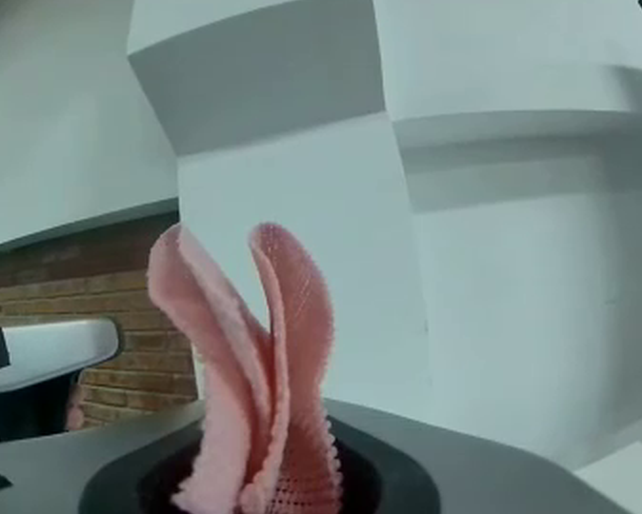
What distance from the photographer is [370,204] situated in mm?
473

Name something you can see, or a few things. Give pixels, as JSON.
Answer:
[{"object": "cloth", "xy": [254, 379]}]

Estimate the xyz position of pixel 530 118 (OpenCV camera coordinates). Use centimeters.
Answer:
(47.2, -29.7, 54.0)

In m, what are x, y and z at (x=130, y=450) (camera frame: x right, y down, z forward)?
(-0.049, 0.052, 0.058)

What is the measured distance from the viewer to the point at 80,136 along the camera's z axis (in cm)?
58.4

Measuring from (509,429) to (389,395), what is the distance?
1.469 ft

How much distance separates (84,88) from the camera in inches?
23.33

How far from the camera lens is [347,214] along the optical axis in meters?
0.47

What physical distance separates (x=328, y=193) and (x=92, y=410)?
97.4 cm

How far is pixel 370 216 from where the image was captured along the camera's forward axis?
47.1 cm

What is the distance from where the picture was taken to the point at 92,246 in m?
0.72

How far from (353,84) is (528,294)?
61.0 centimetres

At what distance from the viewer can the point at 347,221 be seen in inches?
18.67

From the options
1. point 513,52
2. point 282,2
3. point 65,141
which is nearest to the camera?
point 282,2

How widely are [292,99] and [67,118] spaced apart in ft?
2.31

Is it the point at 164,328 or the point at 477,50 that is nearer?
the point at 477,50

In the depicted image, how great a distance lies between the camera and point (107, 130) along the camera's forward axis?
1.901 ft

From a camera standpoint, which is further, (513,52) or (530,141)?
(530,141)
